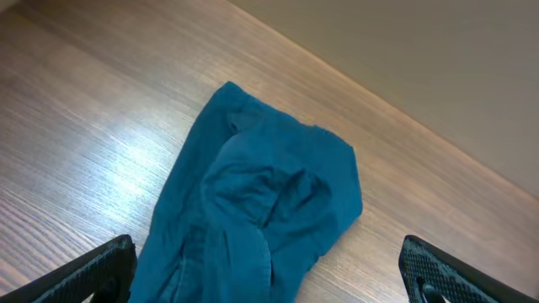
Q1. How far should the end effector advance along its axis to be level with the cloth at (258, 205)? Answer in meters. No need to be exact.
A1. 0.26

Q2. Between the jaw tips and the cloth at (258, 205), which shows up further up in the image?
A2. the cloth at (258, 205)

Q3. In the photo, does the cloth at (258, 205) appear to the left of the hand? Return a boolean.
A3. true

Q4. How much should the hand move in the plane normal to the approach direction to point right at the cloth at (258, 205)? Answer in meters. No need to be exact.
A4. left by 0.02 / down by 0.18

